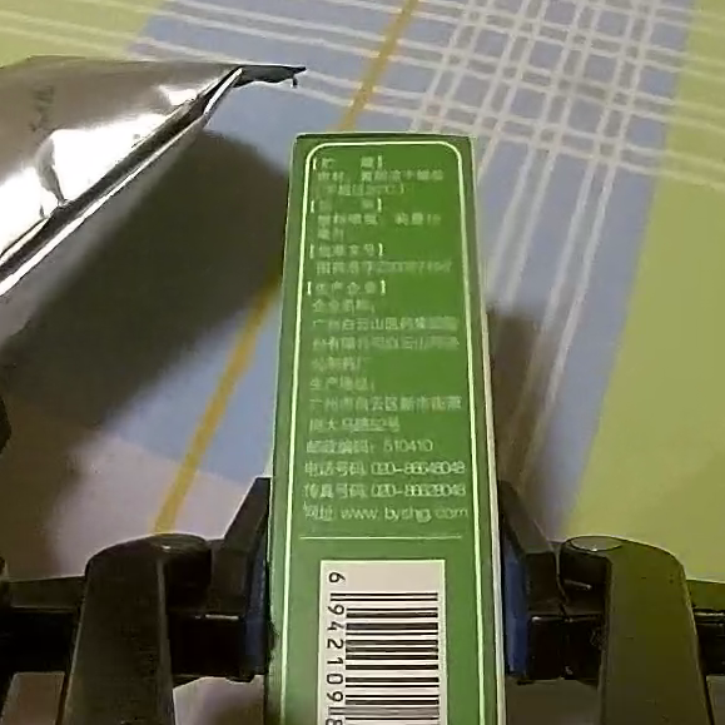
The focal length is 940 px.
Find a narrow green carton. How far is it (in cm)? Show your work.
Position in the image: (382, 522)
Edges: (274, 448), (492, 448)
Size in the image = 492 - 274 = 218 px
True size ≈ 2.7 cm
Distance = focal length · true size / size in the image = 940 · 2.7 / 218 = 11.6 cm
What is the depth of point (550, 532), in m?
0.17
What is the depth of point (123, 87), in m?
0.17
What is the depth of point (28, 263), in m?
0.16
